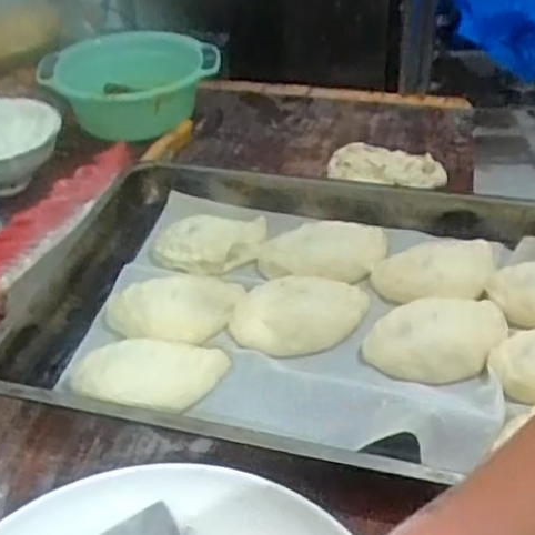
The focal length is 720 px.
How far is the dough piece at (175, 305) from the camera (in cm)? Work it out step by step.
Opposite edges: (108, 301), (231, 313)
Real span ≈ 12.1 cm
Span in the image = √((231 − 108)² + (313 − 301)²) = 124 px
Depth = focal length × real span / span in the image = 720 × 12.1 / 124 = 70.3 cm
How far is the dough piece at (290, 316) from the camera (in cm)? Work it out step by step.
Opposite edges: (230, 317), (364, 316)
Real span ≈ 12.9 cm
Span in the image = √((364 − 230)² + (317 − 316)²) = 134 px
Depth = focal length × real span / span in the image = 720 × 12.9 / 134 = 69.3 cm
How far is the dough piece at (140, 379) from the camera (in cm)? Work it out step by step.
Opposite edges: (78, 363), (217, 383)
Real span ≈ 12.5 cm
Span in the image = √((217 − 78)² + (383 − 363)²) = 140 px
Depth = focal length × real span / span in the image = 720 × 12.5 / 140 = 64.3 cm
